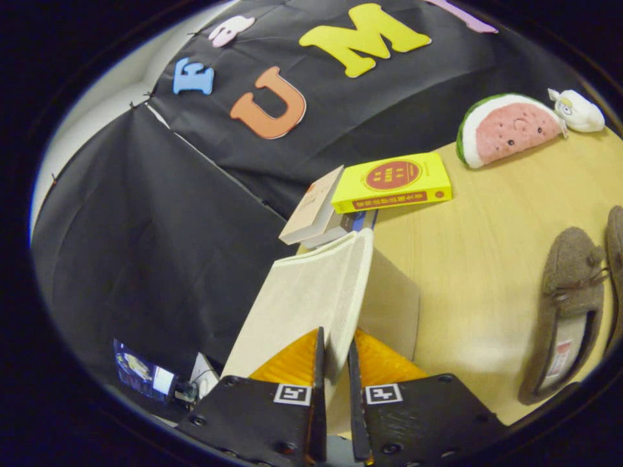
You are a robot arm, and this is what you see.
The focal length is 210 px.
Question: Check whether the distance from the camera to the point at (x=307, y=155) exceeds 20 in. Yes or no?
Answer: Yes

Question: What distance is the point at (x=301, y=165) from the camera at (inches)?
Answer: 34.3

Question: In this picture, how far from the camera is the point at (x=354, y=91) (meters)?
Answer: 0.542

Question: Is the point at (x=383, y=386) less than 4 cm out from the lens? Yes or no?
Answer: No

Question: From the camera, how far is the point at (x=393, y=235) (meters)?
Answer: 0.431

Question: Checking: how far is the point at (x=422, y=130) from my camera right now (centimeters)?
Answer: 56.1

